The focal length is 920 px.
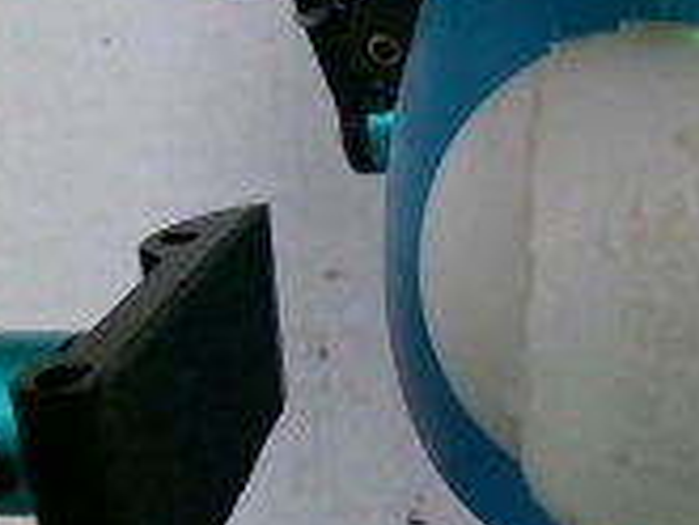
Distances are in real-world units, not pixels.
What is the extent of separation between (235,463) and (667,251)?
54mm

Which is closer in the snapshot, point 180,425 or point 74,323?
point 180,425

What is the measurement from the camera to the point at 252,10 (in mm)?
379

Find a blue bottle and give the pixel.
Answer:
[438, 158]

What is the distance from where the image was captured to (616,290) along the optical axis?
0.219ft

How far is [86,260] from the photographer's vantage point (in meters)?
0.401

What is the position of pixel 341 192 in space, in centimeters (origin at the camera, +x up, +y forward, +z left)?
(2.8, 37.2, 0.2)

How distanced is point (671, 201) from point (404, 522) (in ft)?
1.068

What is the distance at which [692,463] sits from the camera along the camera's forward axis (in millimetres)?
85

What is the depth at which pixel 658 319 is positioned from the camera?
0.225 ft

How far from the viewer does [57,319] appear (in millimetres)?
406

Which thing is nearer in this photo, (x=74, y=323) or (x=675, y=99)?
(x=675, y=99)

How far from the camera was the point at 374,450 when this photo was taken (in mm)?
374

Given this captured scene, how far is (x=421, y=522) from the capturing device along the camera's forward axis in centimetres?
37.0

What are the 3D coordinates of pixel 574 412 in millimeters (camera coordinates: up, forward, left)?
(-15, 87, -22)

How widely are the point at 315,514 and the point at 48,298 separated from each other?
0.140 meters

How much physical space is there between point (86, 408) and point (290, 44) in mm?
316
